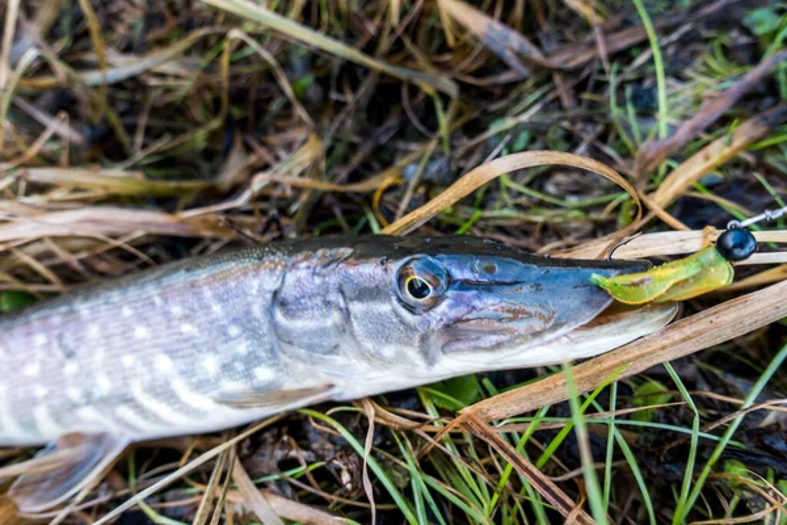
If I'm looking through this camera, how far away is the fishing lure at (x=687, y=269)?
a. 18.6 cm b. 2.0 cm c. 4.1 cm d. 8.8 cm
a.
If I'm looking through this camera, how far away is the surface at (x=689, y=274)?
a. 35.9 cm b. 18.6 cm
b.
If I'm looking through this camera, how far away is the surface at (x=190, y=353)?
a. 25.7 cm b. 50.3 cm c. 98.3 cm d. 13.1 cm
a.
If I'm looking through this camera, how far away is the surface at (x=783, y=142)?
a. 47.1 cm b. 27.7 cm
b.
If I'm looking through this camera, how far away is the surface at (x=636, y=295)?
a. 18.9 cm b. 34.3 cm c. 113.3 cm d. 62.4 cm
a.
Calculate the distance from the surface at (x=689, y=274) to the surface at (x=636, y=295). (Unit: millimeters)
14 mm
